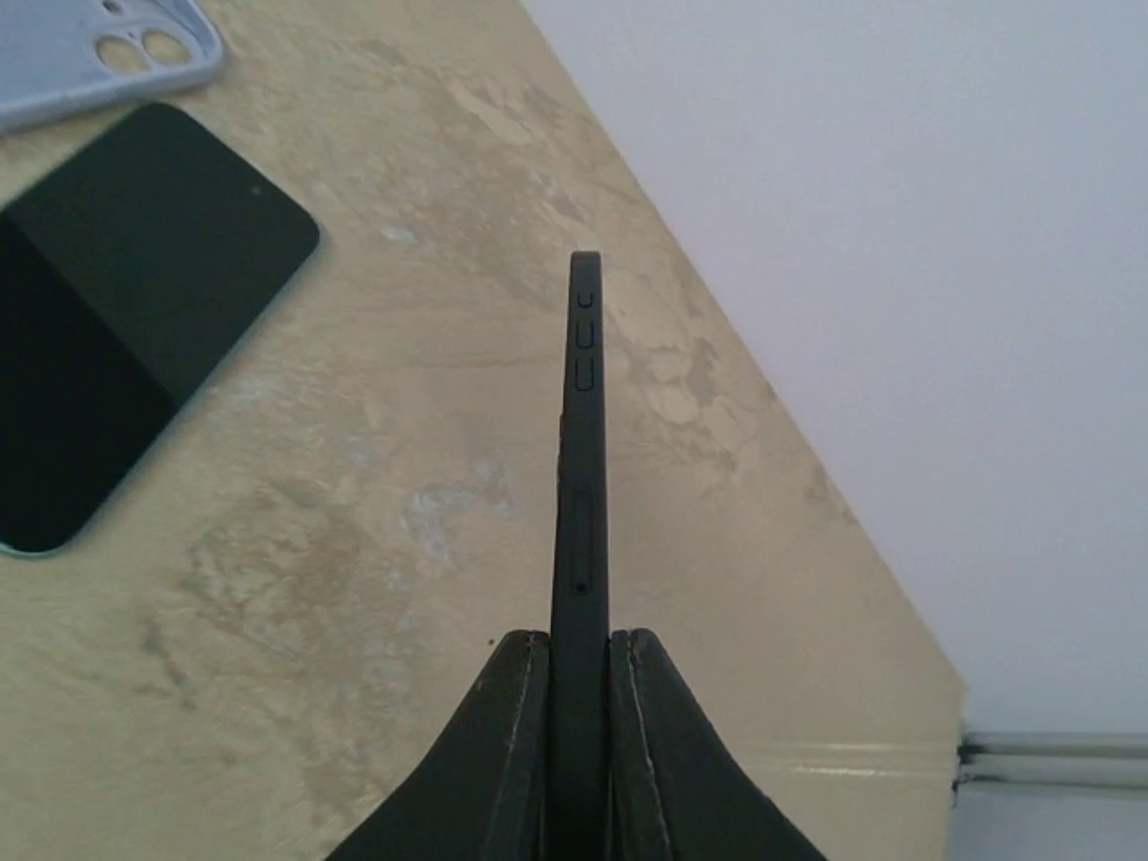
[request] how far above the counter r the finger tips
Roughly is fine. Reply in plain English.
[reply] The fingertips are 156 mm off the counter.
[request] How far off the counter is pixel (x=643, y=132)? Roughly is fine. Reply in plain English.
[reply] Measured up from the counter, pixel (x=643, y=132) is at 19 mm.
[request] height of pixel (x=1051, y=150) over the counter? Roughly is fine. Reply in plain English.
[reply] Measured up from the counter, pixel (x=1051, y=150) is at 190 mm.
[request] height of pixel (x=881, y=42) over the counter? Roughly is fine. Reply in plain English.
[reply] Pixel (x=881, y=42) is 150 mm above the counter.
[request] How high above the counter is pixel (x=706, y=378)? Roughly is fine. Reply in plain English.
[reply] Measured up from the counter, pixel (x=706, y=378) is at 0 mm.
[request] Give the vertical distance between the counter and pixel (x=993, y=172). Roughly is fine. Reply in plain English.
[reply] Pixel (x=993, y=172) is 166 mm above the counter.
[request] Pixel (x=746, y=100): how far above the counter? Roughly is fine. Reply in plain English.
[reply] Measured up from the counter, pixel (x=746, y=100) is at 81 mm.
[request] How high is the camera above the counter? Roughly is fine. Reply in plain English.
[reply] The lens's height over the counter is 232 mm.
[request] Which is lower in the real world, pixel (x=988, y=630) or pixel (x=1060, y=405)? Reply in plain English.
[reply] Of pixel (x=988, y=630) and pixel (x=1060, y=405), pixel (x=988, y=630) is lower.
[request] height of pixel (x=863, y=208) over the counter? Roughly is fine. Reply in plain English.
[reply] Pixel (x=863, y=208) is 104 mm above the counter.
